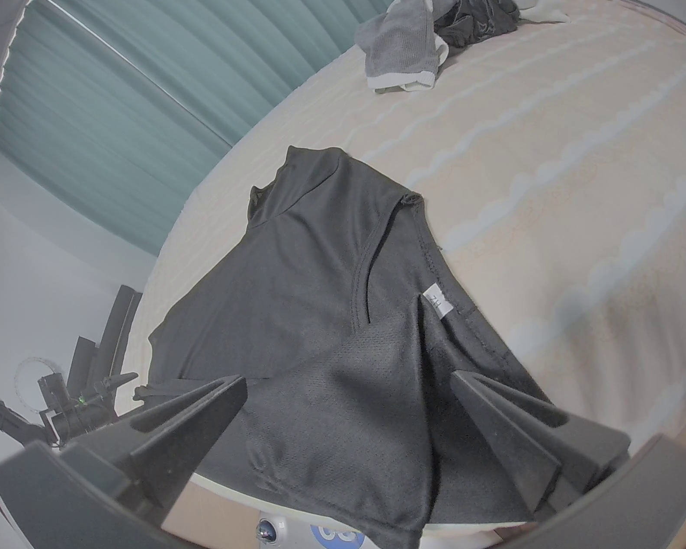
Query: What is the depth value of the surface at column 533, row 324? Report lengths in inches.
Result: 4 in.
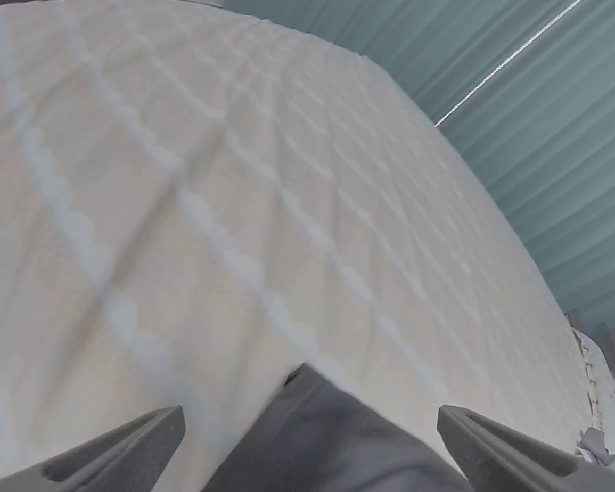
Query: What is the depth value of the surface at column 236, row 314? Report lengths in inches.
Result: 6 in.
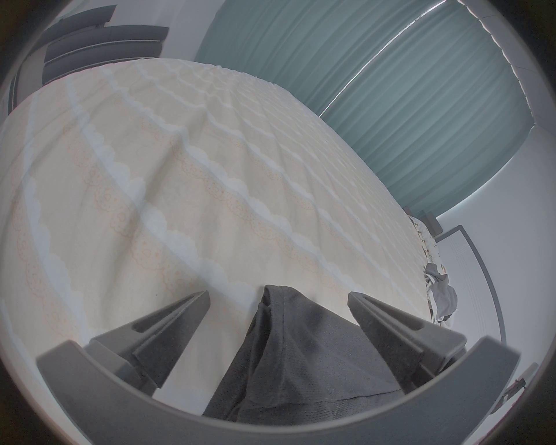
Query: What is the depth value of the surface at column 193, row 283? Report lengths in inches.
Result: 3 in.
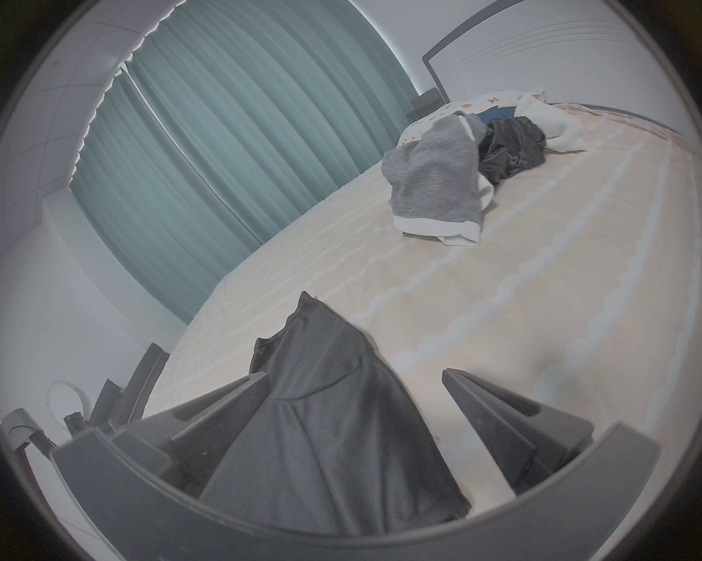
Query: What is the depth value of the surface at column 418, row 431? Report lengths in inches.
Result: 4 in.
